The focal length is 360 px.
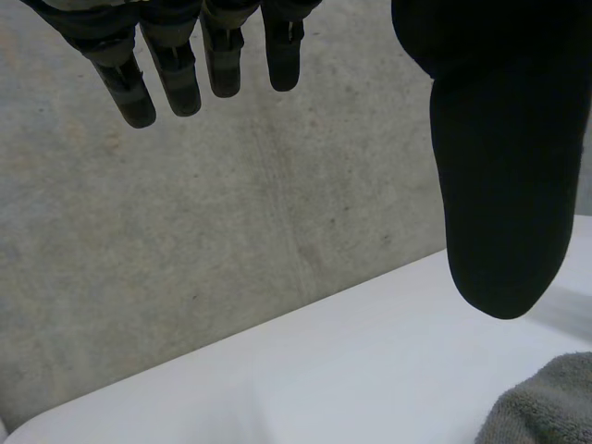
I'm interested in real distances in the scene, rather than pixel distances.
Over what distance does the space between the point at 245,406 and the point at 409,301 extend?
337mm

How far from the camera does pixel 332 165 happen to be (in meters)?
0.739

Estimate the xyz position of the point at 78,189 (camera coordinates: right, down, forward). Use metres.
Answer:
(-0.365, -0.060, 0.602)

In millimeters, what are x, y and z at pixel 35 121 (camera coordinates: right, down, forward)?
(-415, -164, 571)

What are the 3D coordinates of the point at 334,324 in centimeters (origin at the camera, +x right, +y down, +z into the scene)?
(6.8, 17.9, 65.4)

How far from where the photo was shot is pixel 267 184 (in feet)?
2.305

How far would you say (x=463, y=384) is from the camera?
43.8 centimetres

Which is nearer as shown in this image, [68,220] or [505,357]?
[505,357]

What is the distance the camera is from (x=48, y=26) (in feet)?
1.831

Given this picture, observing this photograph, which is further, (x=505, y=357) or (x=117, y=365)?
(x=117, y=365)

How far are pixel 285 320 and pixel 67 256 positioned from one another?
0.404 metres

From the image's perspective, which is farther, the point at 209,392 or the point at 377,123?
the point at 377,123

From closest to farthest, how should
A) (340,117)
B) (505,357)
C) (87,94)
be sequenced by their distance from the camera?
(505,357), (87,94), (340,117)

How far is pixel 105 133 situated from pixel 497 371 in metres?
0.677

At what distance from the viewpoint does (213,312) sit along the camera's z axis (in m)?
0.700

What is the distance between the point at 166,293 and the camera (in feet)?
2.195

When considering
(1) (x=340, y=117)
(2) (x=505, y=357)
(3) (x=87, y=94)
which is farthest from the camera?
(1) (x=340, y=117)

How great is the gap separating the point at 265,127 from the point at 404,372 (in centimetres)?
47.9

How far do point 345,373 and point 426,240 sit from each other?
432mm

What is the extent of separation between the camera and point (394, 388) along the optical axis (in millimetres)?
463

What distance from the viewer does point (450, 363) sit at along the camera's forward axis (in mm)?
478

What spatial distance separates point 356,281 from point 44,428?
0.609 m

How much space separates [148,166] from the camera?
0.631 meters
